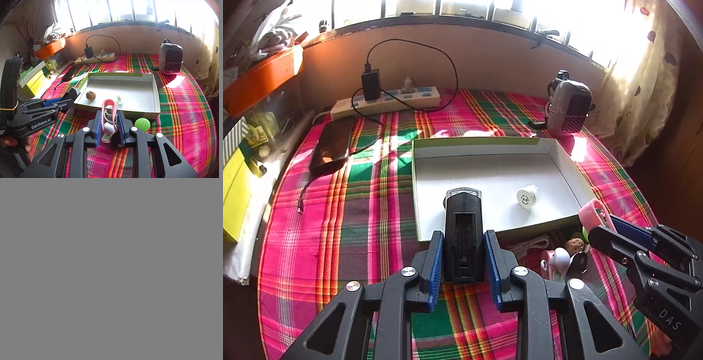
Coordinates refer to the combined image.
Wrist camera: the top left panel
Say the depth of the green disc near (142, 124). 6.0 inches
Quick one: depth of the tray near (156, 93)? 8.1 inches
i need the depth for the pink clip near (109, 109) 4.8 inches
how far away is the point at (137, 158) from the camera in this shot 1.7 inches
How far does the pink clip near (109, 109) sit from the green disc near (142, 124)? 3.3 inches
